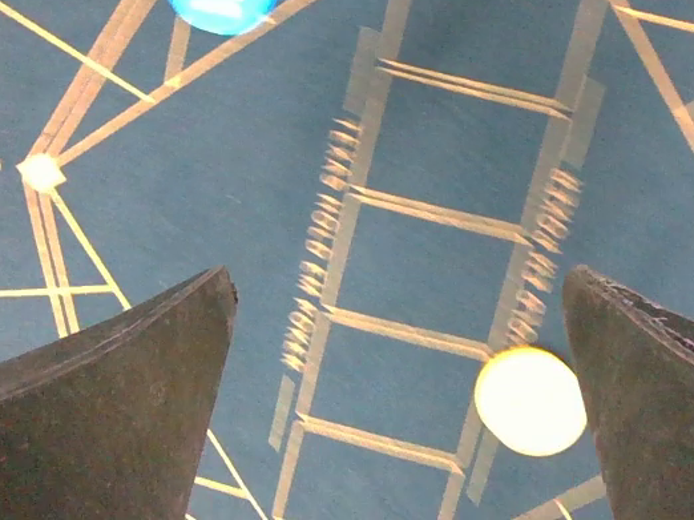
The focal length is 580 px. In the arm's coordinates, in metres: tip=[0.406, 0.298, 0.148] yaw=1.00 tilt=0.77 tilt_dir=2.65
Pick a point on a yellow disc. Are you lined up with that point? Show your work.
Yellow disc: pixel (528, 392)
Going straight down, the gripper lands at: (421, 215)
Offset right in the image: about 0.053 m
Offset up in the image: about -0.090 m
Image right, in the arm's axes = (cos(yaw), sin(yaw)) = (cos(1.00), sin(1.00)) = (0.540, 0.841)
Image up, in the arm's axes = (-sin(yaw), cos(yaw)) = (-0.841, 0.540)
Move = offset right * image right + offset up * image up = 0.053 * (0.540, 0.841) + (-0.090) * (-0.841, 0.540) = (0.104, -0.004) m
Goal = tip + move = (0.406, 0.298) + (0.104, -0.004) = (0.510, 0.294) m
Distance to move = sqrt(0.104^2 + (-0.004)^2) = 0.104 m
Lined up (within 0.02 m)? 0.104 >= 0.02, so no
